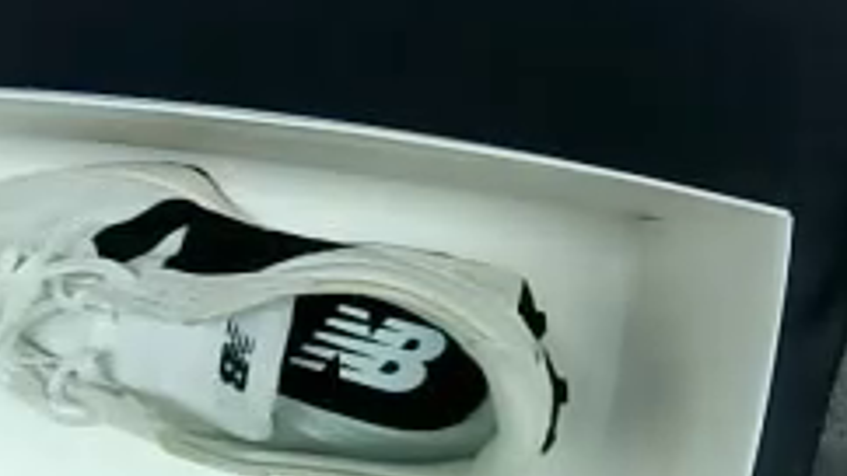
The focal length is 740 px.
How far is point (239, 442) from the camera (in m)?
0.255
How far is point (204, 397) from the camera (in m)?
0.247
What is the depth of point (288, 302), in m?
0.249
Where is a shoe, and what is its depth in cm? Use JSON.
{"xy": [124, 299], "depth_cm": 24.3}
